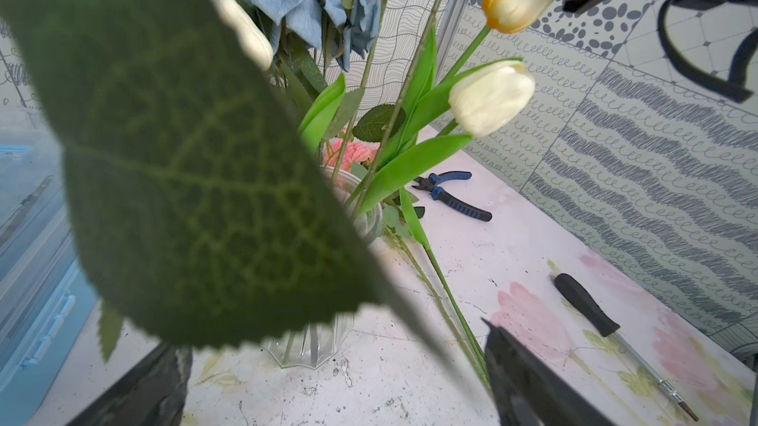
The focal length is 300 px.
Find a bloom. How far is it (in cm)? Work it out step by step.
Pixel: (491, 96)
Edge pixels: (477, 71), (508, 121)
Apparent span = √((508 - 477)² + (121 - 71)²) = 59 px
Actual span ≈ 3.2 cm
Depth = focal length · actual span / apparent span = 300 · 3.2 / 59 = 16.3 cm
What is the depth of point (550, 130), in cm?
62.3
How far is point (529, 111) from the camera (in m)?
0.648
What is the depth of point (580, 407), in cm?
6.3
